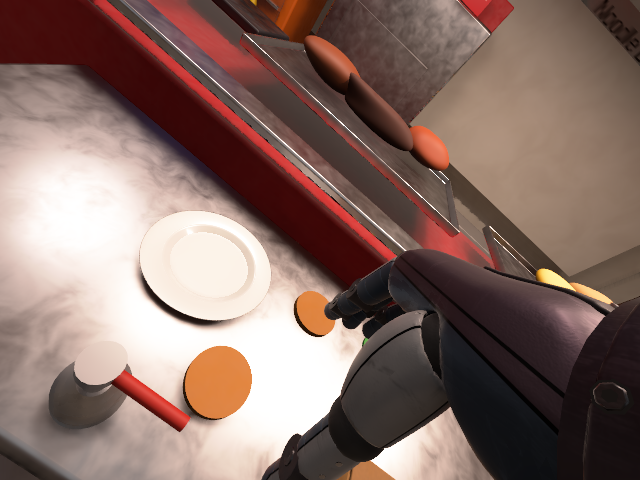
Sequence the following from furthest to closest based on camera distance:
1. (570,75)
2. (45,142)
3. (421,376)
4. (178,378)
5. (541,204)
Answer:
(541,204) → (570,75) → (45,142) → (178,378) → (421,376)

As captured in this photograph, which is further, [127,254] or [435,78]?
[435,78]

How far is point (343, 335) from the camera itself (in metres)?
0.67

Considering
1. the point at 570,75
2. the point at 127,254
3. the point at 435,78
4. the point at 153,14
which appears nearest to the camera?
the point at 127,254

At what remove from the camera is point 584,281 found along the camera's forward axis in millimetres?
3493

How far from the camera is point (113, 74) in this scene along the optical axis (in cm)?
76.7

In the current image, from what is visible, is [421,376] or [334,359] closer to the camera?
[421,376]

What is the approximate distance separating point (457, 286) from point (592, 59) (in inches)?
132.37

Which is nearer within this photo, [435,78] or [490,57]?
[435,78]

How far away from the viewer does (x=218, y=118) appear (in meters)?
0.74

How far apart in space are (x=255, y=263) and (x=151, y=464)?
36.6cm

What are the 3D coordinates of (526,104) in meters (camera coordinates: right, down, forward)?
(1.857, -1.219, 2.479)

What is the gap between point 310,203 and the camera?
2.538 ft

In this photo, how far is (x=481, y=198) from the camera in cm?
338.8

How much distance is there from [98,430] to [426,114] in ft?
10.33

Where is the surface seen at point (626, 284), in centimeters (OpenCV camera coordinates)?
(362.8, 52.7, 326.3)

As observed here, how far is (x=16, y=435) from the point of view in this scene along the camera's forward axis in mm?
305

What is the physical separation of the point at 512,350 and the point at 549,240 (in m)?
3.83

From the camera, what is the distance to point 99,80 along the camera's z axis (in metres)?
0.70

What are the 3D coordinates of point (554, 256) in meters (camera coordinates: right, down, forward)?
(2.600, 0.183, 3.055)

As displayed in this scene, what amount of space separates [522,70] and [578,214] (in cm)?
153.5

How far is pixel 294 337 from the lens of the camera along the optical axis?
588 millimetres

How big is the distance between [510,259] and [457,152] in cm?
195.4
